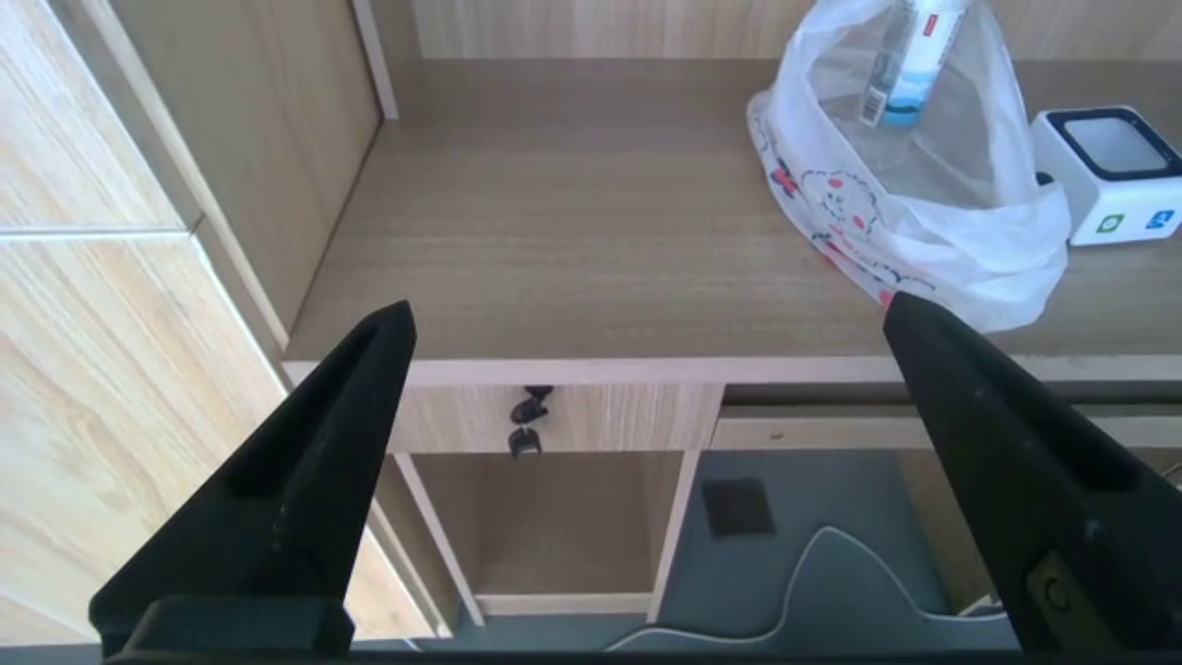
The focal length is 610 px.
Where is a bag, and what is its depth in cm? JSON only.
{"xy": [942, 228], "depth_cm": 39.7}
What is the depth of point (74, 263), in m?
0.351
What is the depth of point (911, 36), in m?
0.496
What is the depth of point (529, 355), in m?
0.426
